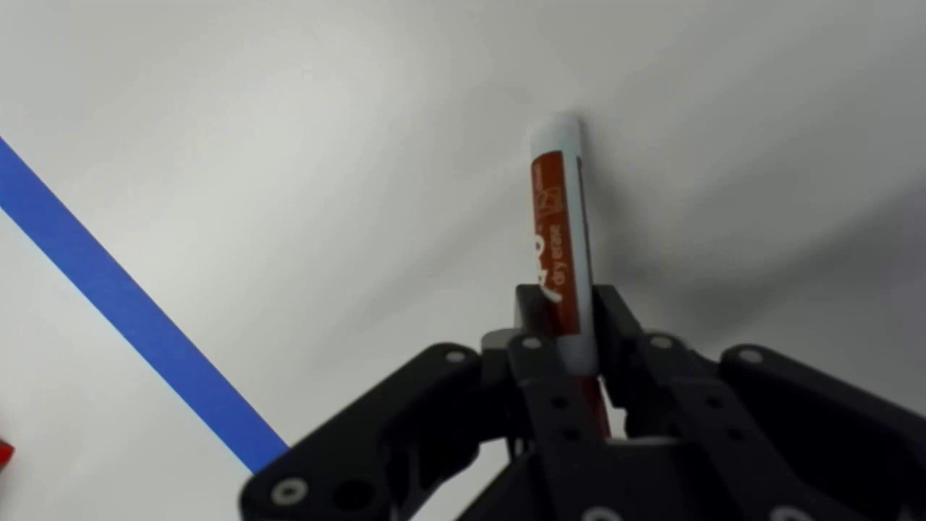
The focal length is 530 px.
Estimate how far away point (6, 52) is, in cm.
21.5
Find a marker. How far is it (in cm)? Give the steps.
Position in the image: (561, 229)
Opposite edges: (538, 278), (591, 273)
Size in pixels = sqrt((591 - 538)^2 + (278 - 273)^2) = 53 px
True size: about 1.6 cm
Depth = focal length * true size / size in pixels = 530 * 1.6 / 53 = 16.0 cm
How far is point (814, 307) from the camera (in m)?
0.208
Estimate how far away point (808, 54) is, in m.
0.188
